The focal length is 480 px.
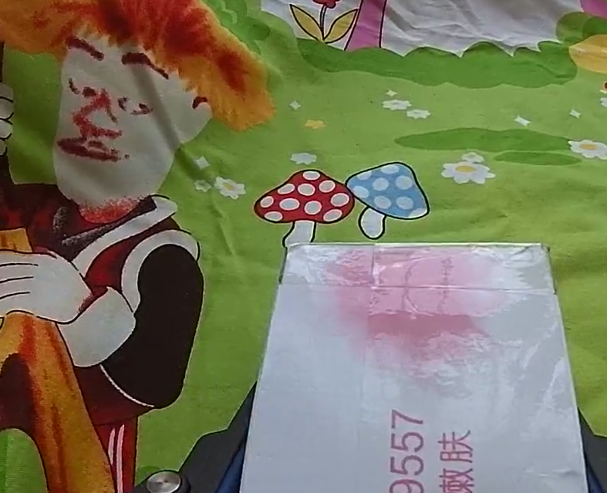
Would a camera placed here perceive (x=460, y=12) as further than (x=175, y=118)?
Yes

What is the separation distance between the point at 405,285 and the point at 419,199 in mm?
75

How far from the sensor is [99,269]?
14.7 centimetres

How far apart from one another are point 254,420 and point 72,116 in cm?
12.1

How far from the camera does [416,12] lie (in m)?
0.256

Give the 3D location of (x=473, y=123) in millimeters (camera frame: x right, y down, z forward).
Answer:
(76, -57, 202)

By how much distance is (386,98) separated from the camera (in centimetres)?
22.3

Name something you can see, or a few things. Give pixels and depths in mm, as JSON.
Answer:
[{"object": "flat silver box", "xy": [409, 350], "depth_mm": 93}]

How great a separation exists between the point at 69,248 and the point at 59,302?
2.2cm

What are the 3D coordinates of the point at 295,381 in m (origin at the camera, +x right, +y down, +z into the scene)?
(-0.002, 0.027, 0.093)

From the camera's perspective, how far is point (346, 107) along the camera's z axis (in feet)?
0.717

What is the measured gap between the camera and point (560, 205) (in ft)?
0.523

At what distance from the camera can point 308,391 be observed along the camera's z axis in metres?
0.091

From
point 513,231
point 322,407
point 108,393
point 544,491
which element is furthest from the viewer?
point 513,231

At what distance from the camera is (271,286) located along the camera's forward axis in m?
0.155

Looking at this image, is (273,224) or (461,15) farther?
(461,15)

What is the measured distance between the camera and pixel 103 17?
0.153 metres

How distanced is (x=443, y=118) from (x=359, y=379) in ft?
0.505
